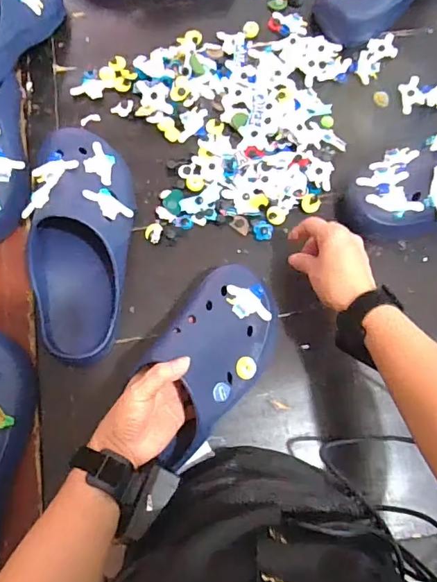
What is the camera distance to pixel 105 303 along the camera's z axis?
57.3cm

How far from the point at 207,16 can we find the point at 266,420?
2.029 ft

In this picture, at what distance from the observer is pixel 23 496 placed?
52.1cm

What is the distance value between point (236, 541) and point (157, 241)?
0.37m

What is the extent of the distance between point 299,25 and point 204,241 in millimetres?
377

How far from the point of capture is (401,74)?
2.274 feet

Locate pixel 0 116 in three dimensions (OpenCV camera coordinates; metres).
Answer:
(-0.294, -0.235, 0.613)

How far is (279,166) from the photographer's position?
24.90 inches

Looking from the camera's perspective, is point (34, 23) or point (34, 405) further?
point (34, 23)

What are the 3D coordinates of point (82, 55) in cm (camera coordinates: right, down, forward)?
(-21.0, -36.1, 70.5)

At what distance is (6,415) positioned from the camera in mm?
502

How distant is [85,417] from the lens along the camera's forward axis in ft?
1.83

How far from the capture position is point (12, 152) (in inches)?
23.70

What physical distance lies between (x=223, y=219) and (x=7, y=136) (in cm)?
30.8

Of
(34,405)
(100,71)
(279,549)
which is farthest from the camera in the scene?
(100,71)

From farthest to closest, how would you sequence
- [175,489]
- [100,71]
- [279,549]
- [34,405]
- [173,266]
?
[100,71] > [173,266] > [34,405] > [175,489] > [279,549]

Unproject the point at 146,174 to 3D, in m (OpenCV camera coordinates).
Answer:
(-0.101, -0.162, 0.642)

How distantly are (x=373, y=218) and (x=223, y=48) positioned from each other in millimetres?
349

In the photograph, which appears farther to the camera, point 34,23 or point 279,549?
point 34,23

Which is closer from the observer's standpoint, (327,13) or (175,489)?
(175,489)

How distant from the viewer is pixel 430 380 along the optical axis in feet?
1.28

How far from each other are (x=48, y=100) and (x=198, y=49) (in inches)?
9.16

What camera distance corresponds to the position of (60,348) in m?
0.53
